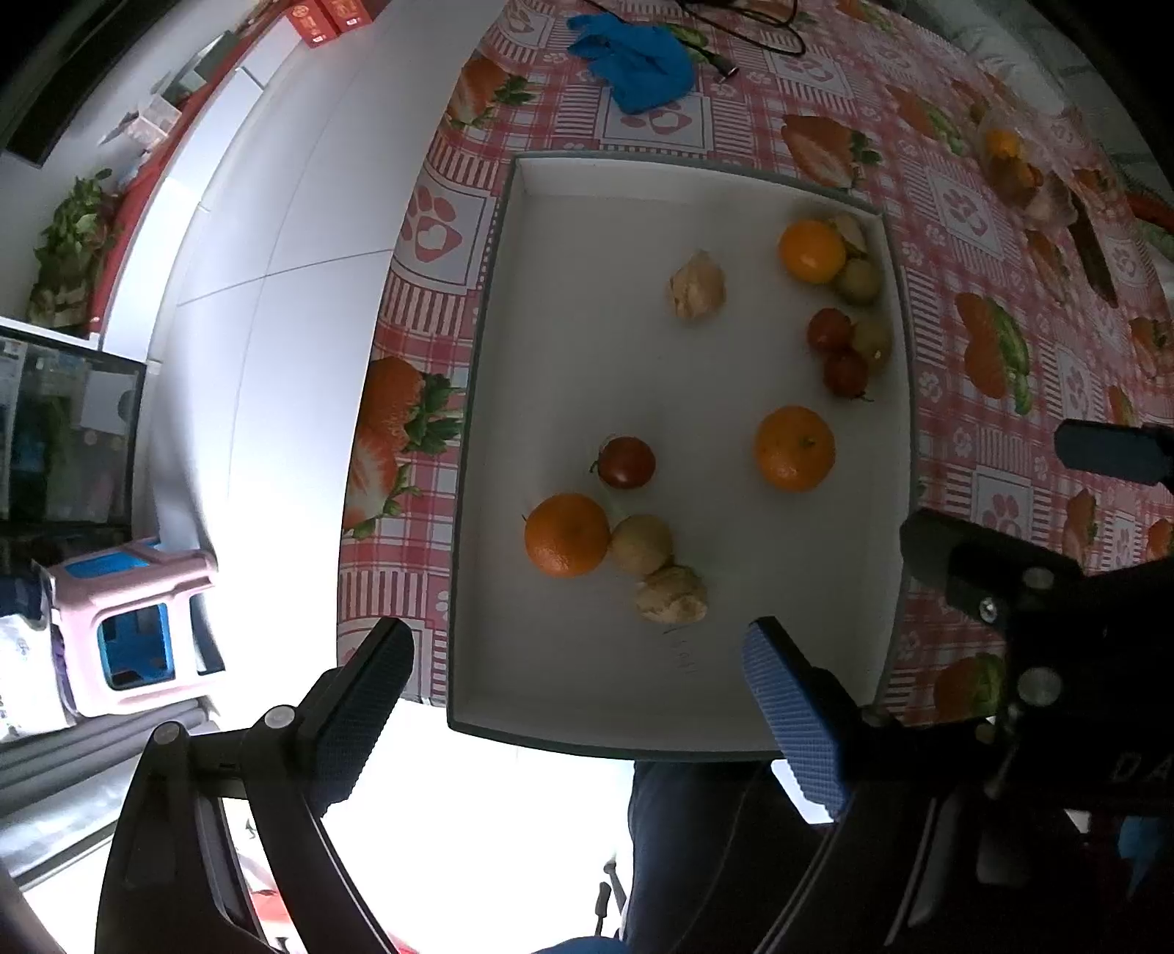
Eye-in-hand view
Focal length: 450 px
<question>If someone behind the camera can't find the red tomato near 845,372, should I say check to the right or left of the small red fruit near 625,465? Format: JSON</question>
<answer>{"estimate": "right"}</answer>
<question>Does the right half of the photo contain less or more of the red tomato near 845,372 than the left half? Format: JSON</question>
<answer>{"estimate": "more"}</answer>
